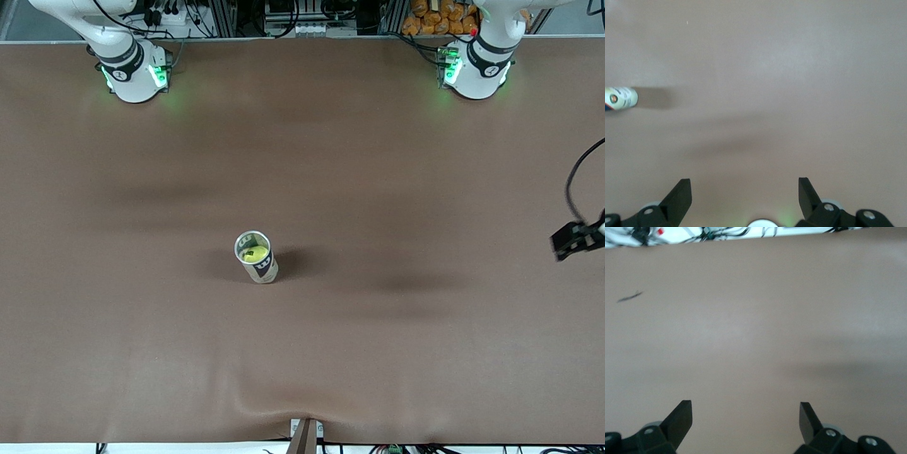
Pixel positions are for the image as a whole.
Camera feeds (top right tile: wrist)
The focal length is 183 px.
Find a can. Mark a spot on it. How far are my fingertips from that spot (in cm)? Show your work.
Where the fingertips would meet: at (745, 180), depth ~ 16.4 cm
Can: at (620, 99), depth ~ 56.3 cm
Forward = object depth - fingertip depth = 56.3 - 16.4 = 39.9 cm
Right of the fingertips ~ -41.4 cm
Down from the fingertips ~ -10.7 cm
Distance = sqrt(forward**2 + right**2 + down**2) = sqrt(39.9**2 + (-41.4)**2 + (-10.7)**2) = 58.5 cm
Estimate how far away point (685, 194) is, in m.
0.141
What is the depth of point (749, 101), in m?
0.648
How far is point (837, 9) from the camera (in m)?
0.585
